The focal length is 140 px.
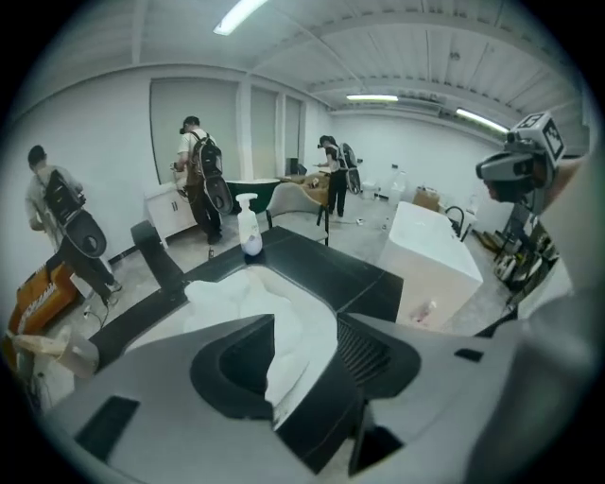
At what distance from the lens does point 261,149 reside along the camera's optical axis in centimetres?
278.8

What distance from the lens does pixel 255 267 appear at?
36.8 centimetres

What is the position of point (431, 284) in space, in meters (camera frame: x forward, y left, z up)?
(0.780, -0.879, -0.282)

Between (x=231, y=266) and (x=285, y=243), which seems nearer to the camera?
(x=231, y=266)

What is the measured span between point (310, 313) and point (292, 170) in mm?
4193

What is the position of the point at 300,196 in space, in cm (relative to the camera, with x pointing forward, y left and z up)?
(129.4, 4.6, 44.5)

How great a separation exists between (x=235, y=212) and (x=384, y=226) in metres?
2.83

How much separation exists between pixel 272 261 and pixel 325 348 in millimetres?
253

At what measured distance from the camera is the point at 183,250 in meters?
1.56

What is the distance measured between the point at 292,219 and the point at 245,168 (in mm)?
1535

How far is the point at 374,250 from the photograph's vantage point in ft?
5.75

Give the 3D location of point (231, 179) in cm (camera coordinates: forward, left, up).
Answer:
(260.3, 152.3, 133.2)

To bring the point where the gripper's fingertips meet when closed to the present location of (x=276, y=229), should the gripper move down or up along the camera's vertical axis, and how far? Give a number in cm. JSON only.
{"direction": "up", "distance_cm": 10.9}

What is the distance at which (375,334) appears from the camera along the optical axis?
0.217ft

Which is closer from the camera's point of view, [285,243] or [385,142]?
[285,243]

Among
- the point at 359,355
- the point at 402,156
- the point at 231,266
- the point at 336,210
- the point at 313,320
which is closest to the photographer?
the point at 359,355

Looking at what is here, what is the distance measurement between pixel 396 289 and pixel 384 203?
4.08 metres

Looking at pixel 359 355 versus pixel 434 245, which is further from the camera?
pixel 434 245

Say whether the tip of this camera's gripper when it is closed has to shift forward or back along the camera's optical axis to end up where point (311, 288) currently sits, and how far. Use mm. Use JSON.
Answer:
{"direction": "forward", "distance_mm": 207}

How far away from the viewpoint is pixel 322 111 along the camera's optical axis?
336.2 cm

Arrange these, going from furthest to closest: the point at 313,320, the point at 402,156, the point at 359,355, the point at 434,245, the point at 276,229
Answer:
the point at 402,156, the point at 434,245, the point at 276,229, the point at 313,320, the point at 359,355

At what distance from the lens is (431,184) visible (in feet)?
9.91

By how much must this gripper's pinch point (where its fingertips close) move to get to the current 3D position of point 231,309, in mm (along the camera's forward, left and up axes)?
(155, 163, -86)

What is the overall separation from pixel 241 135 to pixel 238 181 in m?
1.03

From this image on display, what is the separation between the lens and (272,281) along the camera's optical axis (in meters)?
0.34

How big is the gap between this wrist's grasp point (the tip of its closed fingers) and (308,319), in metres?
0.18

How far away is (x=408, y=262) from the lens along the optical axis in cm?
84.2
